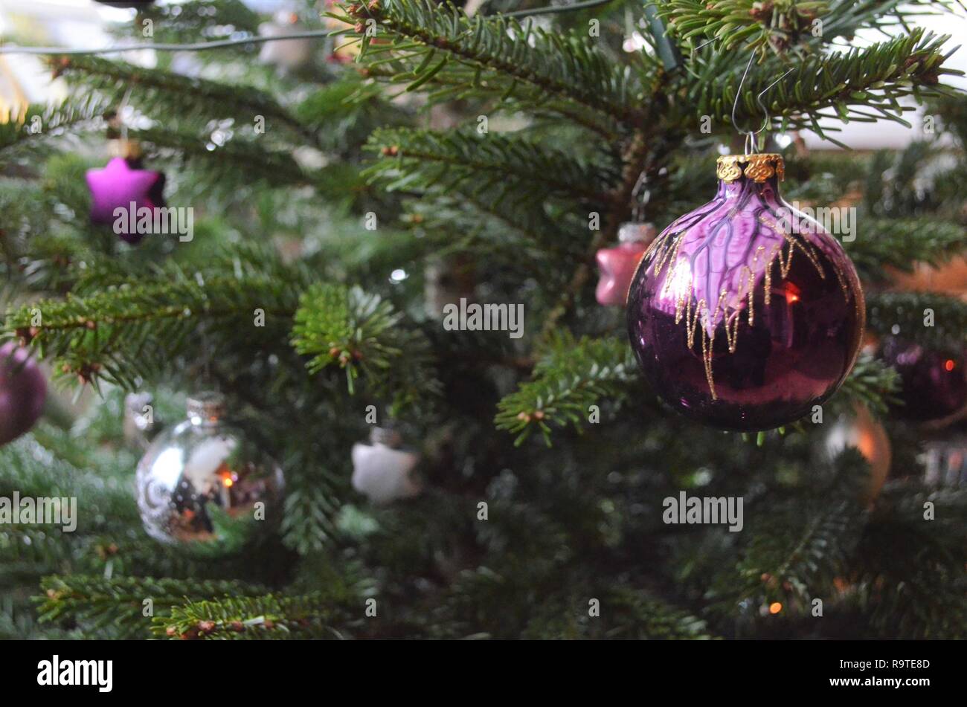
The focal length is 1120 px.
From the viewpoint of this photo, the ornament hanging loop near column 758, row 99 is 0.333 meters away.
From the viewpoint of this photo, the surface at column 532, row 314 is 0.494 meters away.
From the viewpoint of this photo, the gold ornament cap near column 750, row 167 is 0.329 meters away.
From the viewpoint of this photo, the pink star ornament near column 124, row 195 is 0.467 meters away.
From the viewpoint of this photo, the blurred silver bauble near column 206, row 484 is 0.417 meters away.
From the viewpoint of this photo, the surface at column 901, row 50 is 0.312 meters away.
